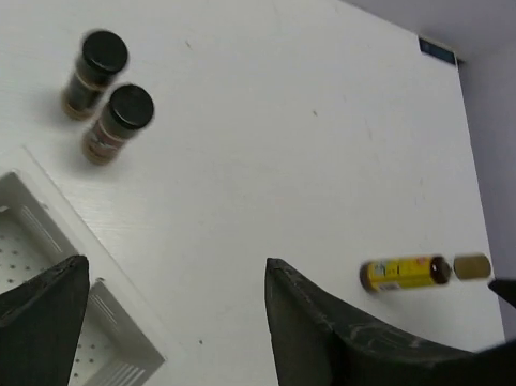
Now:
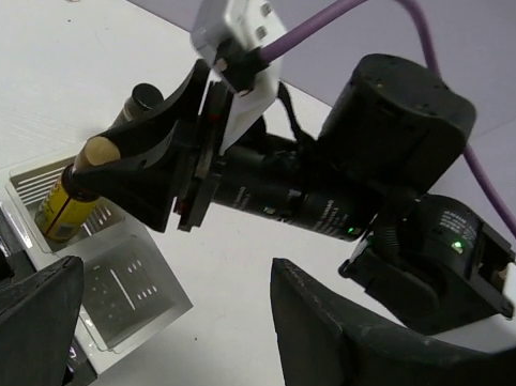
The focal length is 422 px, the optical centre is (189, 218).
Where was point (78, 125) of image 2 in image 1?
[23, 91]
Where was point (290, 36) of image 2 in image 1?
moved
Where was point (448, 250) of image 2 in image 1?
moved
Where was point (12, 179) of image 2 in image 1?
out of view
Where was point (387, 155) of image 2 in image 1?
moved
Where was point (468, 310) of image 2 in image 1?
moved
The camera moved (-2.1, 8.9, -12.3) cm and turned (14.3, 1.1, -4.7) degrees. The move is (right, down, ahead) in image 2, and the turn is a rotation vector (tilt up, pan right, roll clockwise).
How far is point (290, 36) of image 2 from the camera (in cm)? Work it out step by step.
In image 1: it moved, so can't triangulate
Depth ≈ 19.2 cm
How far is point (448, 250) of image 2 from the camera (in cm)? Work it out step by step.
In image 1: it moved, so can't triangulate
Depth ≈ 24.8 cm
